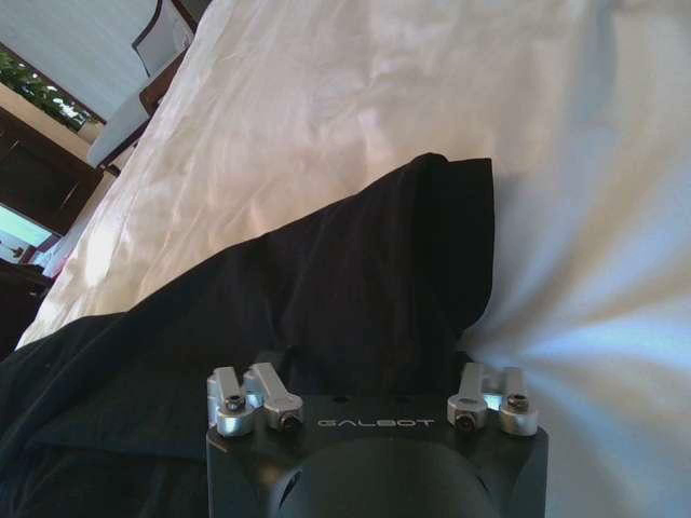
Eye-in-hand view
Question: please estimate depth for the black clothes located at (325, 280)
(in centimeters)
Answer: Around 22.5 cm.

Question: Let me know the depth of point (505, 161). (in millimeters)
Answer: 226 mm.

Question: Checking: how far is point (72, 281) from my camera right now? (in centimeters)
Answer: It's about 66.1 cm away.

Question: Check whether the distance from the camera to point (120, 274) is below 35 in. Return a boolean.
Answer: true

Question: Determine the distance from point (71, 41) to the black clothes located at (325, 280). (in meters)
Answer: The distance is about 4.419 m.

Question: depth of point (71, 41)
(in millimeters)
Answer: It's 3531 mm away.

